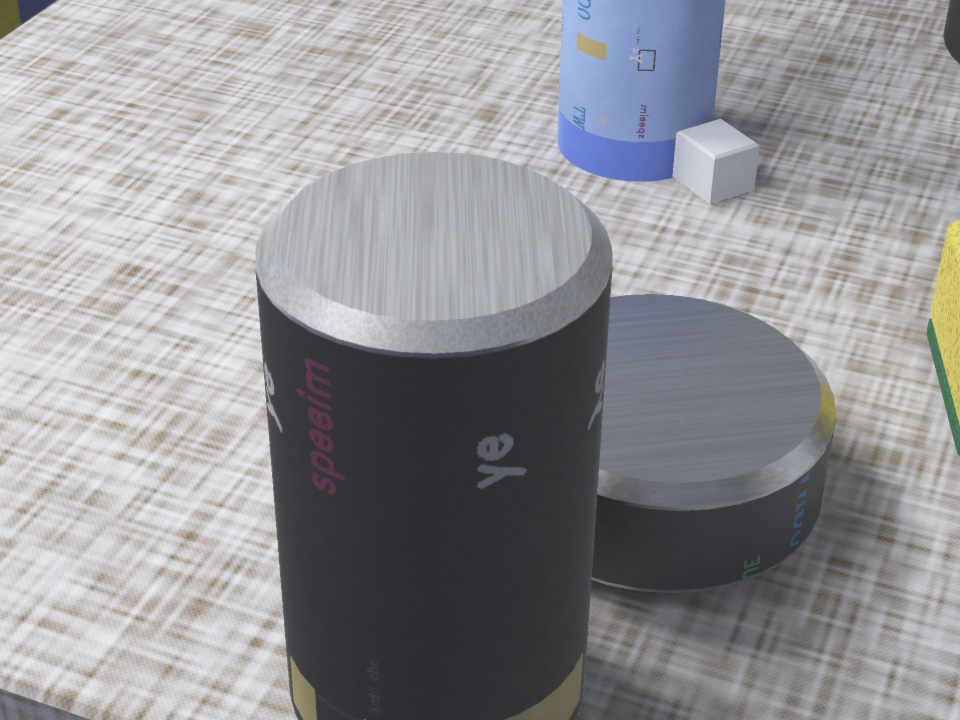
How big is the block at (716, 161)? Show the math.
Actual size ≈ 2.7 cm
Opposite edges: (674, 157), (756, 166)
Apparent size = √((756 - 674)² + (166 - 157)²) = 82 px
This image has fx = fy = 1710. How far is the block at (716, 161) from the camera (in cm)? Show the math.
Depth = focal length × actual size / apparent size = 1710 × 2.7 / 82 = 56.3 cm
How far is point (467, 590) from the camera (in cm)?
32.3
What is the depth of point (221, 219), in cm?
54.7
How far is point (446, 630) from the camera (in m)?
0.329
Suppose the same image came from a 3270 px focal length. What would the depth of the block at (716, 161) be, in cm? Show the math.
Depth = focal length × actual size / apparent size = 3270 × 2.7 / 82 = 107.7 cm
